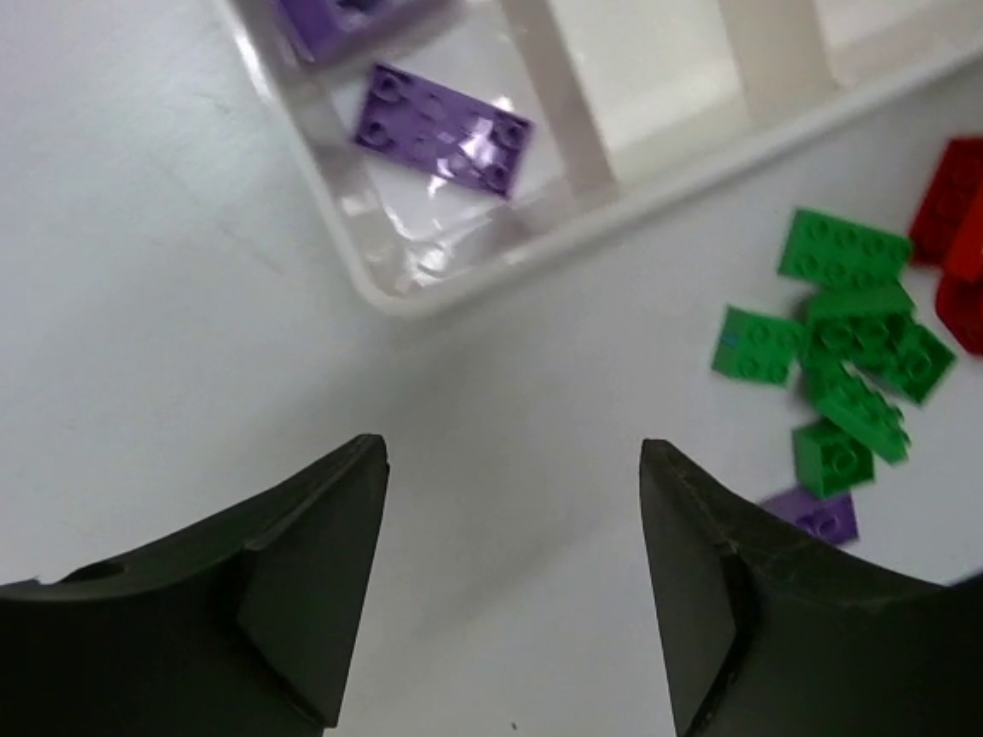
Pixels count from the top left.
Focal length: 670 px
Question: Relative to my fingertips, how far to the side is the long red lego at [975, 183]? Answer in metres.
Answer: Right 0.208 m

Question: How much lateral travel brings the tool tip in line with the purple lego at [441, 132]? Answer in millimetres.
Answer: Left 30 mm

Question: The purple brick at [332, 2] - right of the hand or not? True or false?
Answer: False

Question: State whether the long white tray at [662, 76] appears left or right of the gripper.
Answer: Right

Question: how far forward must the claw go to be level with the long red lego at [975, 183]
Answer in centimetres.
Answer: 18.3 cm

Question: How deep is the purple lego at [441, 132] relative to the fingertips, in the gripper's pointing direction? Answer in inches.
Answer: 5.8 in

